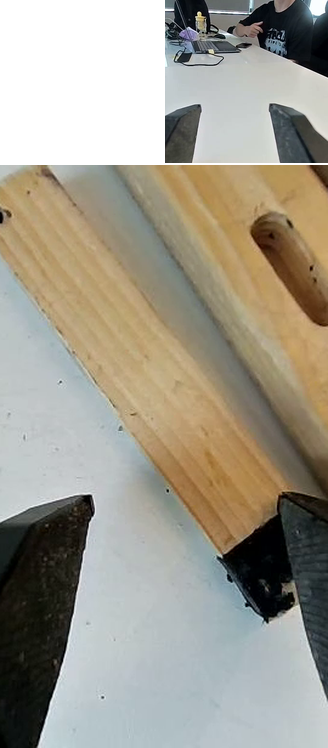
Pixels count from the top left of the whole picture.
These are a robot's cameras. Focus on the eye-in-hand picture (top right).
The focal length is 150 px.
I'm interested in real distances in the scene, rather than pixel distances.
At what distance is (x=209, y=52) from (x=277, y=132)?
2.158 feet

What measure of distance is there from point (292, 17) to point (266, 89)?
0.698m

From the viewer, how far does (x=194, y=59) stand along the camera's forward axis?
0.558m

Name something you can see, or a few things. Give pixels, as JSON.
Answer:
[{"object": "laptop", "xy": [212, 46]}, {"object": "backpack", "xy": [191, 3]}]

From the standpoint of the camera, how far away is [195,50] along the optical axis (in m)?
0.692

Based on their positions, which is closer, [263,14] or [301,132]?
[301,132]

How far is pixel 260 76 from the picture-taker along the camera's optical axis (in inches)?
16.72

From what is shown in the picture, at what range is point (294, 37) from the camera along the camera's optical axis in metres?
0.883

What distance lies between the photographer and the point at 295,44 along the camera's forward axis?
0.878 metres

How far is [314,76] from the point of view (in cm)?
45.8

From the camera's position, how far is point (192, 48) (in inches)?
30.05

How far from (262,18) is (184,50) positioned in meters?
0.555

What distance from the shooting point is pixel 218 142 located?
0.186m

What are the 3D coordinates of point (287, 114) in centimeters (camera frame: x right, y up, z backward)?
(2.1, -1.7, -7.3)

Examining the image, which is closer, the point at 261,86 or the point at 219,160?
the point at 219,160

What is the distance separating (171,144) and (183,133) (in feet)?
0.039

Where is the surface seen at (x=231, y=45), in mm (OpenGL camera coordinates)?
(-87, 210, -885)

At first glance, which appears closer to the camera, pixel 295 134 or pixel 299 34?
pixel 295 134
